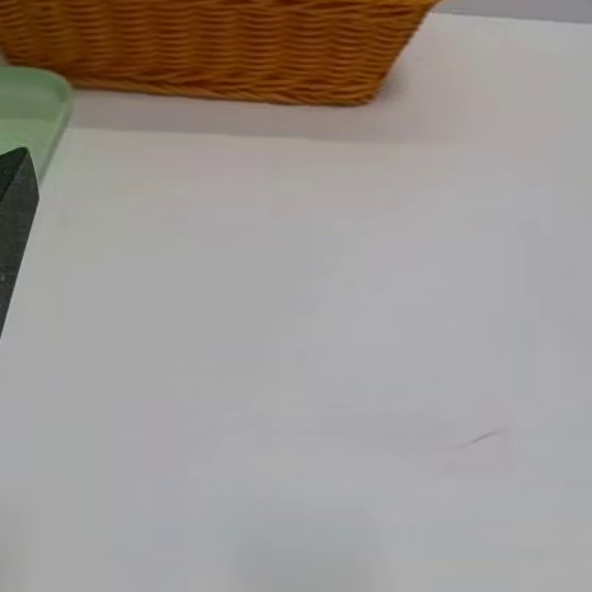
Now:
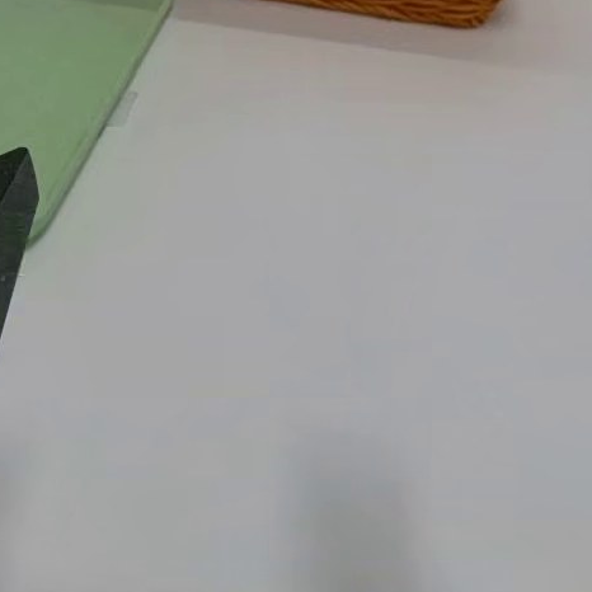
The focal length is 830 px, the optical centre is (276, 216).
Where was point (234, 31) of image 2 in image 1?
[132, 133]
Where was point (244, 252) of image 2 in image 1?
[154, 378]
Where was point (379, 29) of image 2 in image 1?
[273, 115]
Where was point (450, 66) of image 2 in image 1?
[343, 148]
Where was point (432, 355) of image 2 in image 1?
[339, 465]
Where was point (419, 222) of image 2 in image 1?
[321, 323]
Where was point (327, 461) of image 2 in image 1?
out of view
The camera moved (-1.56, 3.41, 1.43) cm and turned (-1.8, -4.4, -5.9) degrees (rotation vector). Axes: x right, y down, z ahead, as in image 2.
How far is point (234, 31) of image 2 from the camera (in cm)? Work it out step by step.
Same point in image 1: (132, 133)
Lens distortion: small
With the camera's turn undone = (132, 133) rotated by (1.8, 4.4, 5.9) degrees = (207, 97)
Shift in y = 97 − 31 = 66 px
Pixels from centre = 97 − 216 = -119 px
Depth = (focal length × move down − pixels from centre × move ahead) / shift = (830 × 3.41 − (-119) × 1.43) / 66 = (2830.3 − (-170.17)) / 66 = 3000.47 / 66 = 45.5 cm
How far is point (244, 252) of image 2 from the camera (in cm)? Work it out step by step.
Same point in image 1: (154, 378)
Lens distortion: small
With the camera's turn undone = (154, 378) rotated by (1.8, 4.4, 5.9) degrees = (204, 340)
Shift in y = 340 − 252 = 88 px
Pixels from centre = 340 − 216 = 124 px
Depth = (focal length × move down − pixels from centre × move ahead) / shift = (830 × 3.41 − 124 × 1.43) / 88 = (2830.3 − 177.32) / 88 = 2652.98 / 88 = 30.1 cm
